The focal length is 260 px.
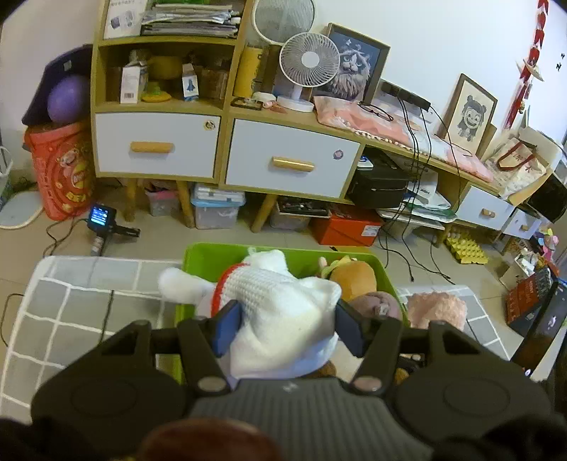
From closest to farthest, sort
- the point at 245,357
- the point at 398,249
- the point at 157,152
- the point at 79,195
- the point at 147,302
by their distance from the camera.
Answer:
the point at 245,357 < the point at 147,302 < the point at 157,152 < the point at 79,195 < the point at 398,249

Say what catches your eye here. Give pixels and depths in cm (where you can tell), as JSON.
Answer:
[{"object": "grey checked cloth", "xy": [64, 305]}, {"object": "dark screen", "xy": [542, 326]}, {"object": "green bin", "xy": [209, 255], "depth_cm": 30.5}, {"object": "thin black cable", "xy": [108, 309]}, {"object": "drawer cabinet", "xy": [284, 163], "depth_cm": 71.6}]

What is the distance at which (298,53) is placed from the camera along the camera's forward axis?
0.65 metres

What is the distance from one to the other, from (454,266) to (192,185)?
1194 mm

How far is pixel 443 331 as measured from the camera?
0.08 meters

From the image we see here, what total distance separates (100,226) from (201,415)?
76.3 cm

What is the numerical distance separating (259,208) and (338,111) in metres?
0.41

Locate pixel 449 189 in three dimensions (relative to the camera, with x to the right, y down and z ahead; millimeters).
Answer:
(679, -230, 961)

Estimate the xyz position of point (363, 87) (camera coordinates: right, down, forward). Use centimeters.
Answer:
(28.0, -59.8, 85.5)

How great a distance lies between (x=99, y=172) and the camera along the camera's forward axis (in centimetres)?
62.3

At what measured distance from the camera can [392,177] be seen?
78.5 cm

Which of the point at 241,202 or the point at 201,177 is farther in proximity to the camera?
the point at 241,202

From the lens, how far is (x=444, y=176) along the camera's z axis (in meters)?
0.97

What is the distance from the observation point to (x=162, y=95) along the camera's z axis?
58.5 cm

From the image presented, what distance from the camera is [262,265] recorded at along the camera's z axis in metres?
0.28

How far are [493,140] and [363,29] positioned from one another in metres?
0.93

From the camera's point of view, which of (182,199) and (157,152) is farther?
(182,199)

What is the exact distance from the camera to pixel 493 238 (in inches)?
57.86
